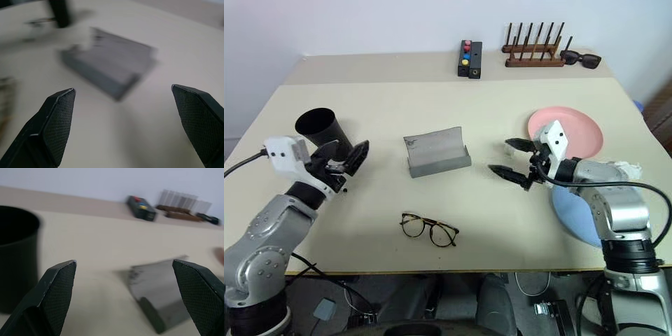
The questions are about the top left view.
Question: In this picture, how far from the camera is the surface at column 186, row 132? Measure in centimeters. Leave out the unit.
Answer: 8.1

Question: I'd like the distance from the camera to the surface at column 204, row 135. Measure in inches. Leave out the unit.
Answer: 2.6

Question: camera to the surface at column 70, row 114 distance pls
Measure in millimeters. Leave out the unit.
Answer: 89

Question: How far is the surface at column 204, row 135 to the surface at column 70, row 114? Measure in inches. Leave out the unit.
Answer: 3.0

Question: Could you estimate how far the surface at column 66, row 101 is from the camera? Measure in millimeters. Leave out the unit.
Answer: 82

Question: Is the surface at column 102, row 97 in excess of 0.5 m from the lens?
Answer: no

